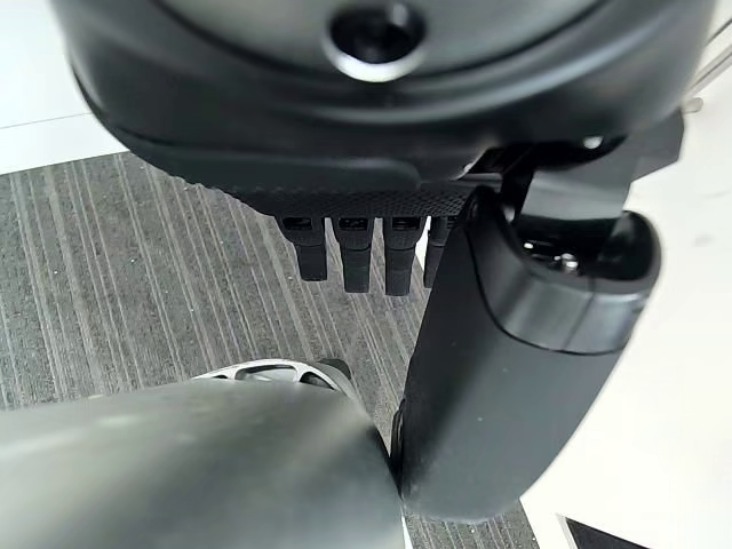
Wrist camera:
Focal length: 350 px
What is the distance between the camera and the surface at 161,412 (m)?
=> 0.076 m.
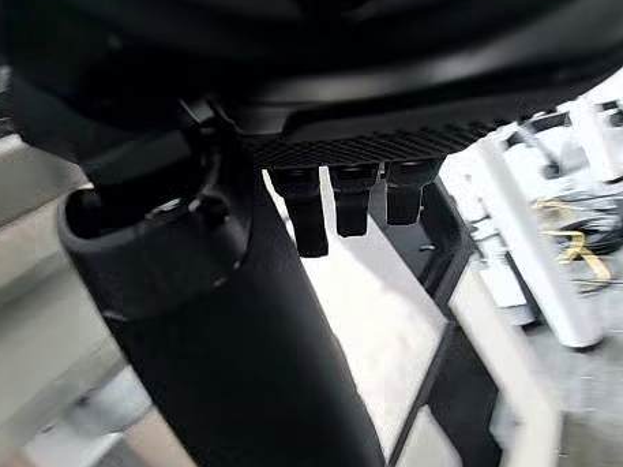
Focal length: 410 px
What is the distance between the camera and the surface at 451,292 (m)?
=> 0.441 m.
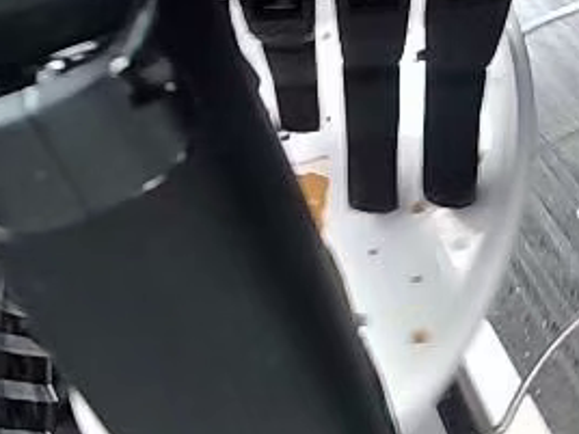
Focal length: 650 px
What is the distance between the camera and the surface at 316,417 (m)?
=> 0.071 m.
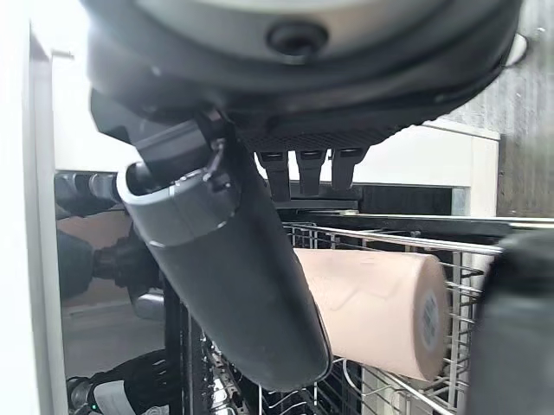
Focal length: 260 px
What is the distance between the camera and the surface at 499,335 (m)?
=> 0.081 m.
